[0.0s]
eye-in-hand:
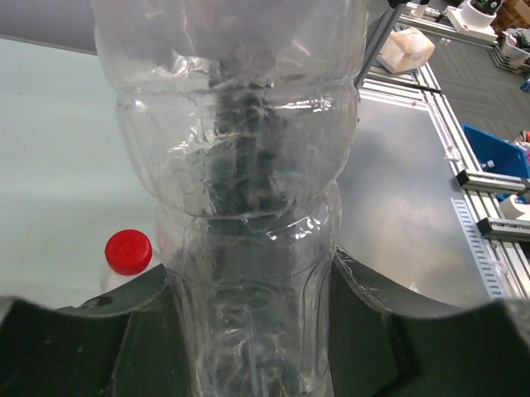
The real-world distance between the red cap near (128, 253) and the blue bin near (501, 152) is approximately 169.1 cm.
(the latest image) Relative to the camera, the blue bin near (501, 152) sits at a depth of 144.3 cm.
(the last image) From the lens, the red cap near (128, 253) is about 23.2 cm away.
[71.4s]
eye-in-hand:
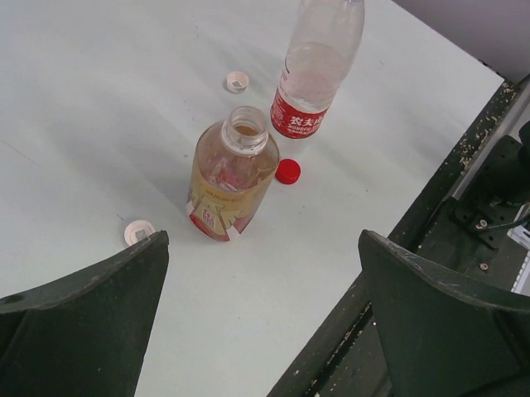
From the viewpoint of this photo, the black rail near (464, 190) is 44.3 cm away.
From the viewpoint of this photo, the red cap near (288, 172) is 40.1 cm away.
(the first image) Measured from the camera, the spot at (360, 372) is 7.0 cm away.
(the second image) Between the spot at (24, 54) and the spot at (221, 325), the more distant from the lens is the spot at (24, 54).
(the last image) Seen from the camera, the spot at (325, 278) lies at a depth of 36.3 cm.
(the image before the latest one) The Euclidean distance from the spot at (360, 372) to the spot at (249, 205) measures 4.9 cm.
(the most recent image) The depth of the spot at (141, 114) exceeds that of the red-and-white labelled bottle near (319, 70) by 11.0 cm.
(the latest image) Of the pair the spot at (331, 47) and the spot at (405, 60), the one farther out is the spot at (405, 60).
